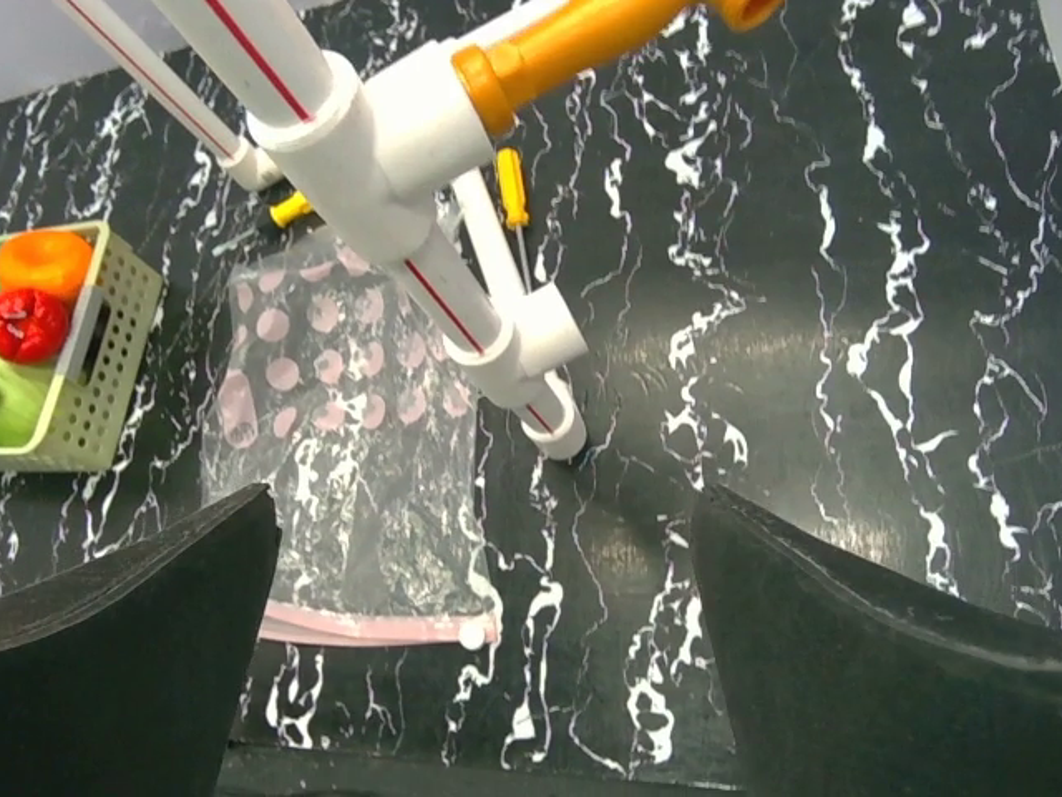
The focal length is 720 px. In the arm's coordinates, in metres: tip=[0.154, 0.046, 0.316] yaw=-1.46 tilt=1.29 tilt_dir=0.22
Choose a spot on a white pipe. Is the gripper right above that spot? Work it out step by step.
White pipe: pixel (248, 34)
Spot straight below the gripper: (671, 628)
Error right in the picture ≈ -0.041 m
Error up in the picture ≈ 0.102 m
Picture right, in the arm's axes = (cos(yaw), sin(yaw)) = (cos(-1.46), sin(-1.46)) = (0.111, -0.994)
Picture up, in the arm's axes = (-sin(yaw), cos(yaw)) = (0.994, 0.111)
Move = error right × picture right + error up × picture up = -0.041 × (0.111, -0.994) + 0.102 × (0.994, 0.111) = (0.097, 0.052) m
Target = tip + move = (0.154, 0.046) + (0.097, 0.052) = (0.251, 0.098) m
Distance to move = √(0.097² + 0.052²) = 0.110 m
Lined up (within 0.02 m)? 0.110 ≥ 0.02, so no
